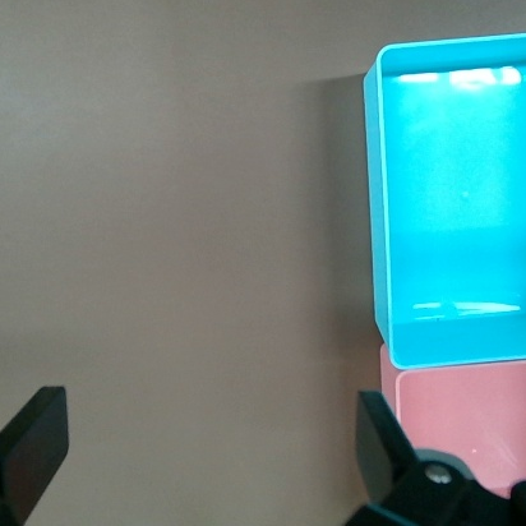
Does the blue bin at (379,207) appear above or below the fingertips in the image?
above
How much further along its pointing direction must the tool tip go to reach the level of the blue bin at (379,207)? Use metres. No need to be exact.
0.35 m
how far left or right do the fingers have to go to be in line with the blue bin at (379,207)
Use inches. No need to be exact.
right 6 in
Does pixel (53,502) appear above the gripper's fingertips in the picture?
no
